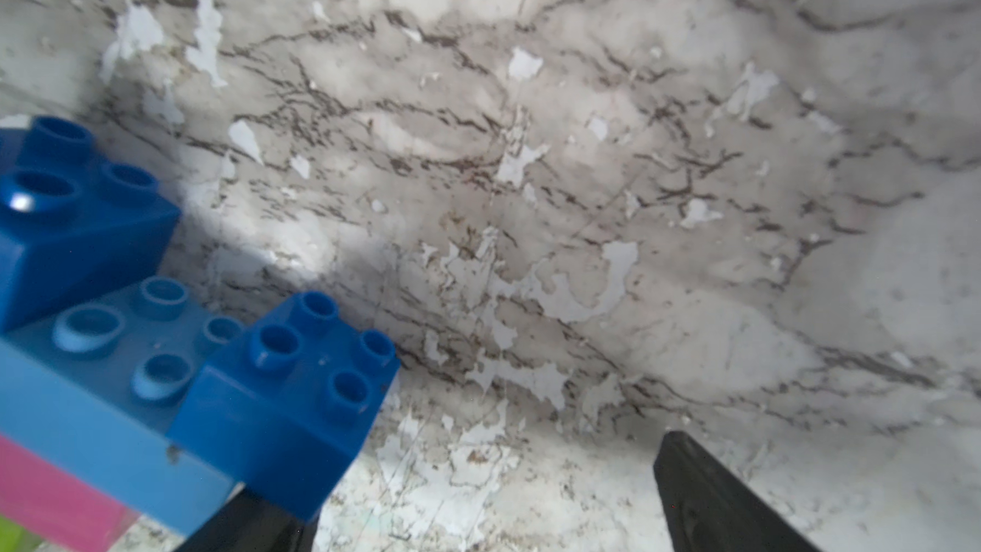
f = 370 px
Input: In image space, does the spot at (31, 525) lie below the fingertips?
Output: Yes
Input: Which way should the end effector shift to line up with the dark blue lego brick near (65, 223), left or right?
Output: Left
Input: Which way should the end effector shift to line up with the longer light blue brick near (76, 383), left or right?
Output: Left
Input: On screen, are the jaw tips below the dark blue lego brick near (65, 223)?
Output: Yes
